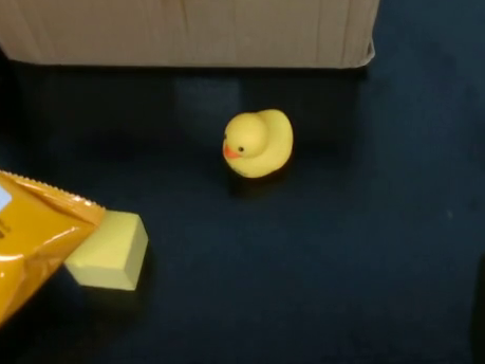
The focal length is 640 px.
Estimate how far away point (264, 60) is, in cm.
48.5
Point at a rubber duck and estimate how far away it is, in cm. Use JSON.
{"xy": [260, 143], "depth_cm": 41.7}
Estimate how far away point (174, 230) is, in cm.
41.6
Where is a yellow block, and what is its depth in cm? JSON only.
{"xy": [109, 251], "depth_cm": 36.8}
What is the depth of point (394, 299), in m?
0.39
